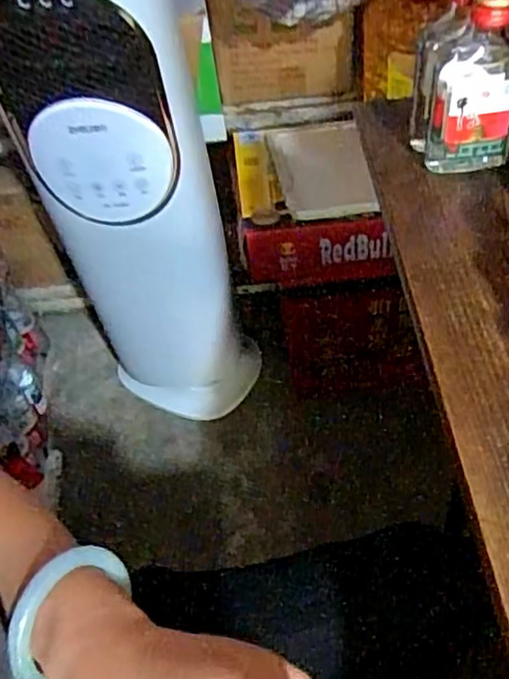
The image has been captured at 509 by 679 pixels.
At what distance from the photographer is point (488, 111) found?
0.49m

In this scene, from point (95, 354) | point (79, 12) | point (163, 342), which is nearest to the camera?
point (79, 12)

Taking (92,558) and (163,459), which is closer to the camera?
(92,558)

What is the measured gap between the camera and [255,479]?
49.09 inches

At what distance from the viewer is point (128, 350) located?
1.32 metres

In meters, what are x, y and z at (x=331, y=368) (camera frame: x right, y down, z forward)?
(0.150, 0.059, 1.232)

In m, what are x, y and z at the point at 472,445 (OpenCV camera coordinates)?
(0.133, 0.065, 0.373)

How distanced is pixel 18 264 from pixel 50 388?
0.854 feet

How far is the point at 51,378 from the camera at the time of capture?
142.5 centimetres

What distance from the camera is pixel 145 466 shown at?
1316 millimetres

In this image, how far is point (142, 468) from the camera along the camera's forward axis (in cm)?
131.5

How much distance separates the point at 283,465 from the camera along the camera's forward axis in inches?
48.93

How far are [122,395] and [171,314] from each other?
0.25 meters

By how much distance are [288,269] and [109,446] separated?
0.55 m

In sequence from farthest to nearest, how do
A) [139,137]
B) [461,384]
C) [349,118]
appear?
[349,118] > [139,137] > [461,384]

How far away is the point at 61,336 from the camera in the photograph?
1.53m

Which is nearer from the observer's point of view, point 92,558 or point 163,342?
point 92,558

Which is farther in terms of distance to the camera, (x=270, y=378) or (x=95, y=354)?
(x=95, y=354)

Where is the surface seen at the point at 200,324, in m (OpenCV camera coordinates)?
(-0.096, -0.020, 1.237)

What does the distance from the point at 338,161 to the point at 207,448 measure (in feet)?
1.97

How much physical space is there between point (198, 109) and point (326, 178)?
0.23 metres

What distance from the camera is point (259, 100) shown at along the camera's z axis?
123.9cm

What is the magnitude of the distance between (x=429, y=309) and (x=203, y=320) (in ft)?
2.68
